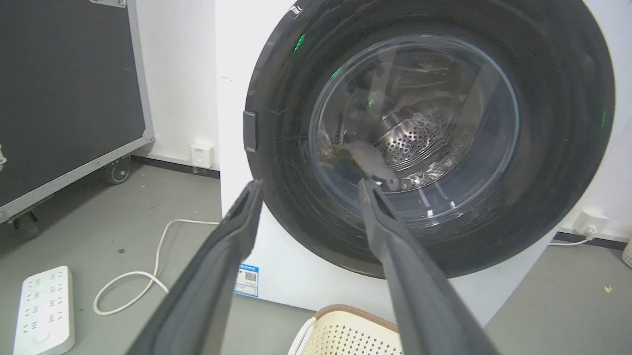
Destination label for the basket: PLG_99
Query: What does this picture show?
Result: A robot gripper points toward a white front-loading washing machine with a closed dark-rimmed door, with a perforated basket and a power strip on the grey floor.
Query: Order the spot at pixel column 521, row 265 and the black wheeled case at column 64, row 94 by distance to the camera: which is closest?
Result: spot at pixel column 521, row 265
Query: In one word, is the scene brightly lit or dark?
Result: Bright
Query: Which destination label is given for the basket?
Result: PLG_99
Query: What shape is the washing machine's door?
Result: Round
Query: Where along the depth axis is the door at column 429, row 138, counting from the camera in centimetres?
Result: 39.4
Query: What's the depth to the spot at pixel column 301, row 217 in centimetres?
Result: 42.3
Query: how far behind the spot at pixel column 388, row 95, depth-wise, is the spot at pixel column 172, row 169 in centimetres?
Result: 80.2
